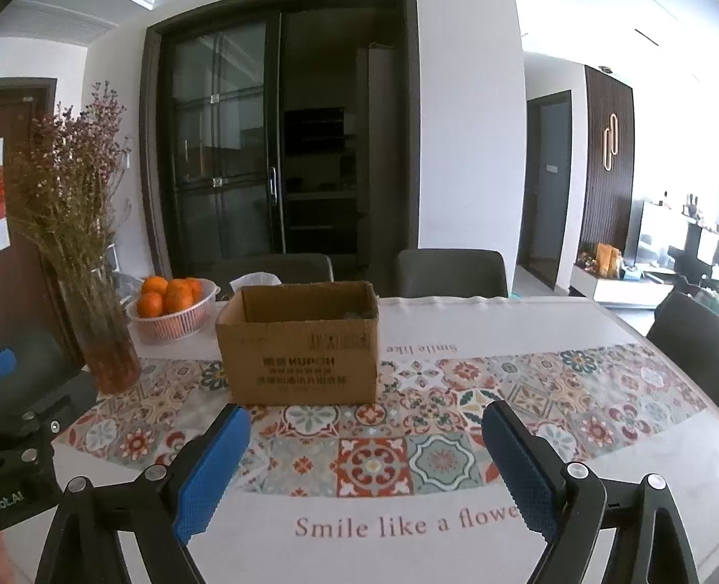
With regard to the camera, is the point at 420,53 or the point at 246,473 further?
the point at 420,53

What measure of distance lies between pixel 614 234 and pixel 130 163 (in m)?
3.96

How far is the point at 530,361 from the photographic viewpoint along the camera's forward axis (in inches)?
22.43

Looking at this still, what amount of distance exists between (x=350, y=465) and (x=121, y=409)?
43.6cm

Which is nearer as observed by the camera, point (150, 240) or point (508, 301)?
point (508, 301)

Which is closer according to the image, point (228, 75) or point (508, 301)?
point (508, 301)

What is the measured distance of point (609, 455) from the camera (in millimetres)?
318

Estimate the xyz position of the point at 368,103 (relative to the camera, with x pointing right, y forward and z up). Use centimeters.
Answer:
(4.5, 158.5, 108.1)

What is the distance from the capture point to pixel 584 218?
230.6cm

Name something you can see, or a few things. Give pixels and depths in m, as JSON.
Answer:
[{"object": "tablecloth", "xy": [401, 527], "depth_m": 0.279}]

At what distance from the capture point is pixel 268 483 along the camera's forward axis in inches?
13.17

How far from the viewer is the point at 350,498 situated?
319 mm

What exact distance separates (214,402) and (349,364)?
0.25m

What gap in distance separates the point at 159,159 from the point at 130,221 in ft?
1.36

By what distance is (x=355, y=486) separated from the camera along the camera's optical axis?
33.6 centimetres

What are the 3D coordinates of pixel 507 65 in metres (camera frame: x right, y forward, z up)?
(0.785, 1.255, 1.256)

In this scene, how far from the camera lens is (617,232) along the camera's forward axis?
90.87 inches

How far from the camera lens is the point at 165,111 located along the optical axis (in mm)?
1409
